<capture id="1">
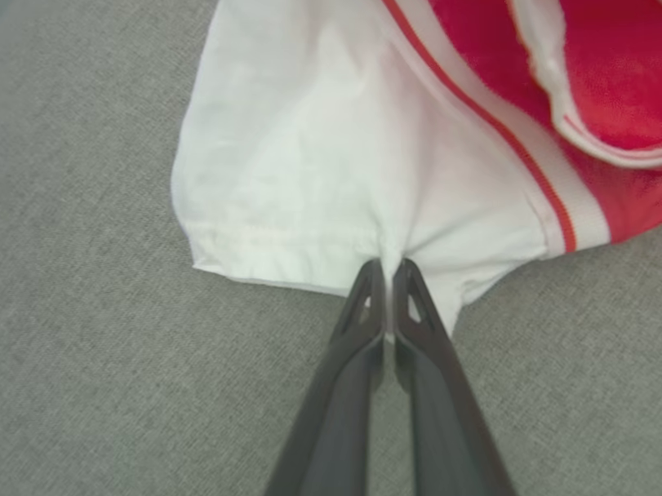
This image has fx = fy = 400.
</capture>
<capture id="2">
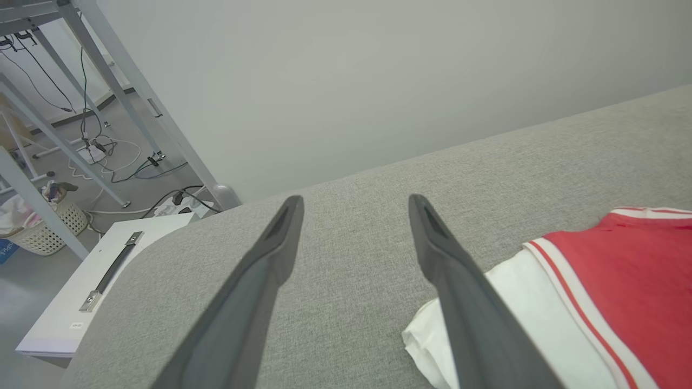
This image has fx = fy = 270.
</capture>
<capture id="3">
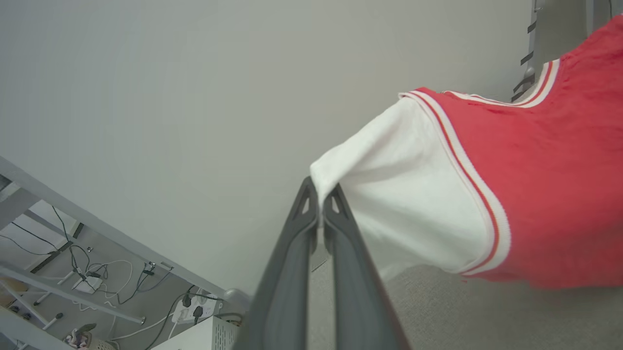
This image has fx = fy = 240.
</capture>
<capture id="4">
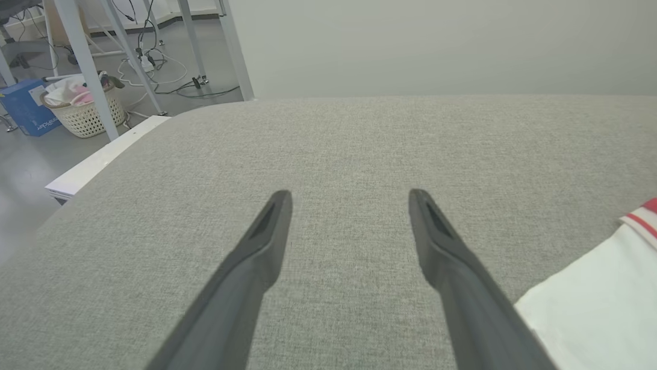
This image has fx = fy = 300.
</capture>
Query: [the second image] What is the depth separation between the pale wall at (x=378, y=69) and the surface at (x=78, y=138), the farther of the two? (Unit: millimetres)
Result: 1309 mm.
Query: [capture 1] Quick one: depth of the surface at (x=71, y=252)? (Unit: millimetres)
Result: 171 mm.
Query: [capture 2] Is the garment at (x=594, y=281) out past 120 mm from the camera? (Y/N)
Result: Y.
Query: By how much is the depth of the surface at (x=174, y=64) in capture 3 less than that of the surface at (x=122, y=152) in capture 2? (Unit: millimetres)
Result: 1138 mm.
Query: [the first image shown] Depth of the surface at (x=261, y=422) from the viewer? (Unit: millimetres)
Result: 146 mm.
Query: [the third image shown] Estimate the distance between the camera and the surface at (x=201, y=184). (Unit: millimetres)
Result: 493 mm.
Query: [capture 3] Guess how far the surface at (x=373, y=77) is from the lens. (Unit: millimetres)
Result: 534 mm.
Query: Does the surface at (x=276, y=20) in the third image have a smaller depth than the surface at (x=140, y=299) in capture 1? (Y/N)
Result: N.
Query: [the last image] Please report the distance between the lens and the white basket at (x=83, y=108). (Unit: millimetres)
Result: 1090 mm.
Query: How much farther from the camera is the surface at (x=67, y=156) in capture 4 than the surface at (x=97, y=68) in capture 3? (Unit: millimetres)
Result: 753 mm.
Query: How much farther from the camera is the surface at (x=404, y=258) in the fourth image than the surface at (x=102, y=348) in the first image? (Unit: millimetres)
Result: 26 mm.
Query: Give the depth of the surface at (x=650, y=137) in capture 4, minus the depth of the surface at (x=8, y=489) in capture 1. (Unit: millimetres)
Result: 93 mm.
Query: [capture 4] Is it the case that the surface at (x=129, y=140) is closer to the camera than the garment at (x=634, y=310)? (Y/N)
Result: N.
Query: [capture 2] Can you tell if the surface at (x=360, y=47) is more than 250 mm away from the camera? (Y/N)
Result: Y.
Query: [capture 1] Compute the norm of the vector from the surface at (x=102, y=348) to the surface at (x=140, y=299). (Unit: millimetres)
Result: 24 mm.
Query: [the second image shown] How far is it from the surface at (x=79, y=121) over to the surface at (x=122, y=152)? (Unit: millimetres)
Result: 1196 mm.
